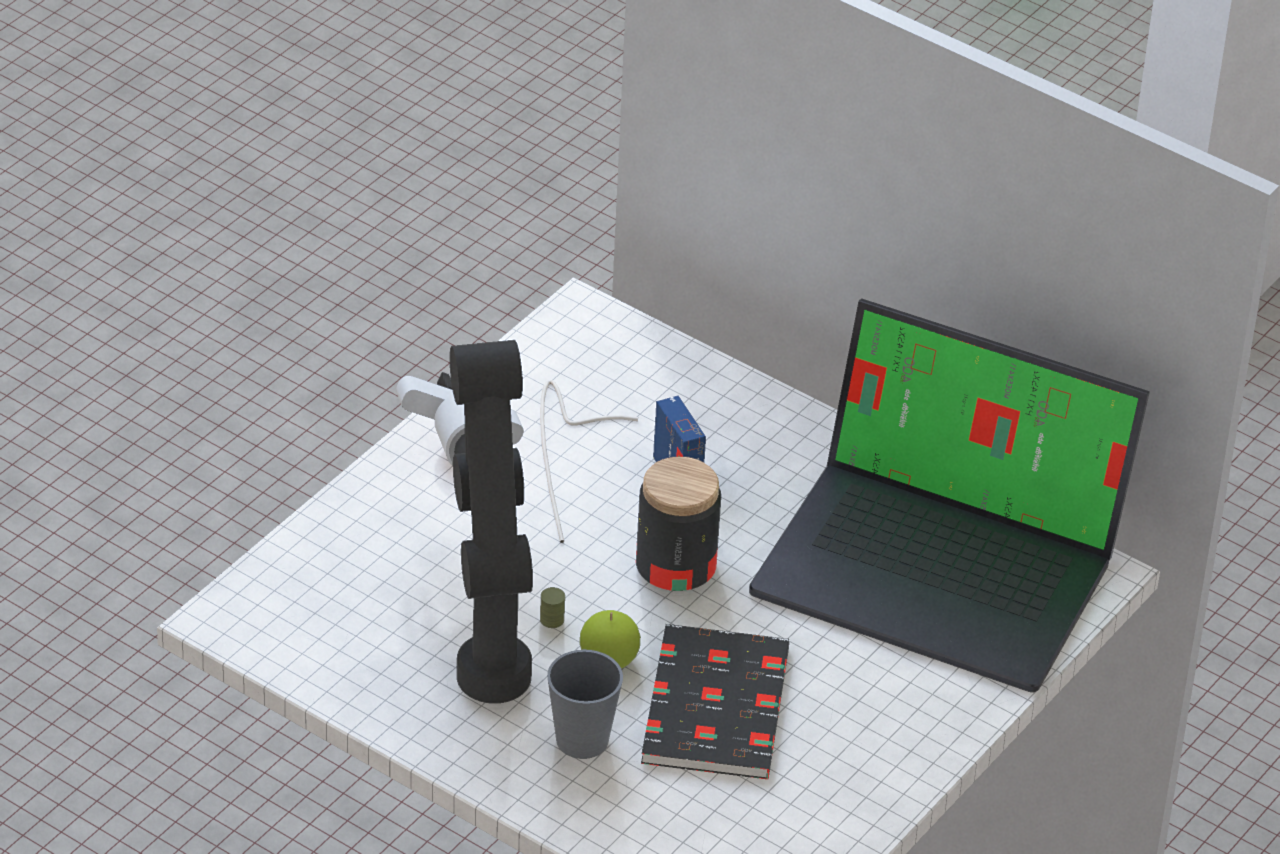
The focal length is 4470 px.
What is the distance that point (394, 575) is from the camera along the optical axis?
483.4cm

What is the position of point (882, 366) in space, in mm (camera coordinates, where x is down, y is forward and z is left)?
(-66, 4902, -266)

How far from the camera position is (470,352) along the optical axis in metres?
4.52

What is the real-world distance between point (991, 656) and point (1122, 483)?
249mm

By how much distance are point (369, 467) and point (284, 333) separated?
158.9 centimetres

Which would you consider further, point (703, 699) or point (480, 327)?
point (480, 327)

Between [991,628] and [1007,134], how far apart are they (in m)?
0.53

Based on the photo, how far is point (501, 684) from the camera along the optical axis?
467.2 centimetres

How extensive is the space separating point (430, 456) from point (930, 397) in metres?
0.56

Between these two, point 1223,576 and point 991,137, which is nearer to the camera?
point 991,137

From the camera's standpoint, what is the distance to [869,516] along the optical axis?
4915 millimetres

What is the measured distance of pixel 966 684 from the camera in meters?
4.74

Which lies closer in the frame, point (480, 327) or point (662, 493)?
point (662, 493)

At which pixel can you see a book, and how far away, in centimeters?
(716,701), 468.9 centimeters

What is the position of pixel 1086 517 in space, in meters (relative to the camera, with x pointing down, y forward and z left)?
(0.099, 4.872, -0.487)

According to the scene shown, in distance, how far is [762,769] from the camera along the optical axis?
181.99 inches

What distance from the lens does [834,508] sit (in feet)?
16.15

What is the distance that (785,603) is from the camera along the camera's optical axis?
4813 millimetres
